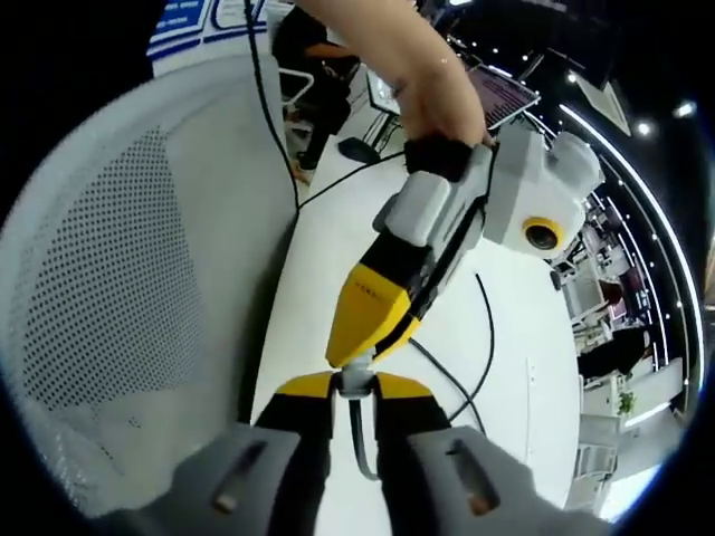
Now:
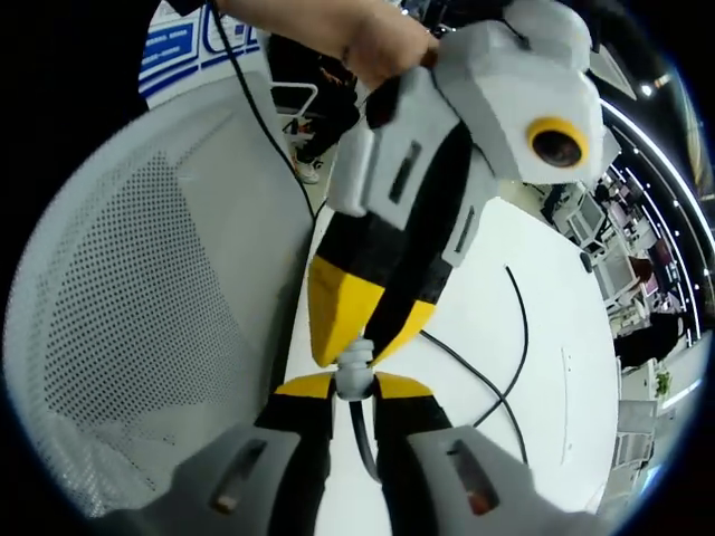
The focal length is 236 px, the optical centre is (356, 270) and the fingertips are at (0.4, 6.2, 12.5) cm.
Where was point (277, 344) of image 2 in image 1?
[252, 330]
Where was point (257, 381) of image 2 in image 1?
[232, 367]
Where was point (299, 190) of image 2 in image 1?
[291, 180]
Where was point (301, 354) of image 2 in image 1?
[276, 342]
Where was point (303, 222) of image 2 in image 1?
[287, 214]
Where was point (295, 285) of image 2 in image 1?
[271, 274]
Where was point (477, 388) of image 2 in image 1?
[448, 388]
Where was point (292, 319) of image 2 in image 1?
[267, 308]
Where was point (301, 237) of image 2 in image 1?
[283, 227]
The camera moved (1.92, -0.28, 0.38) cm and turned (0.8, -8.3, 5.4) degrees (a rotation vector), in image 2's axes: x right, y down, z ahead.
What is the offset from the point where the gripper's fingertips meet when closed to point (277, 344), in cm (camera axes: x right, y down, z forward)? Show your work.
In image 1: (252, 330)
Lens distortion: too large to triangulate
Depth ≈ 25.3 cm
Right of the camera ≈ -9.2 cm
Down from the camera ≈ 8.6 cm
From the fingertips = (right, down, depth) - fingertips = (-9.2, 8.6, 25.3) - (0.4, 6.2, 12.5) = (-9.6, 2.4, 12.8) cm
Between the fingers? no
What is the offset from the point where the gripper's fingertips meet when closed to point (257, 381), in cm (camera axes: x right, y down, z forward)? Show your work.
In image 1: (232, 367)
Lens distortion: too large to triangulate
Depth ≈ 21.5 cm
Right of the camera ≈ -10.6 cm
Down from the camera ≈ 11.8 cm
From the fingertips = (right, down, depth) - fingertips = (-10.6, 11.8, 21.5) - (0.4, 6.2, 12.5) = (-11.0, 5.6, 9.0) cm
Between the fingers? no
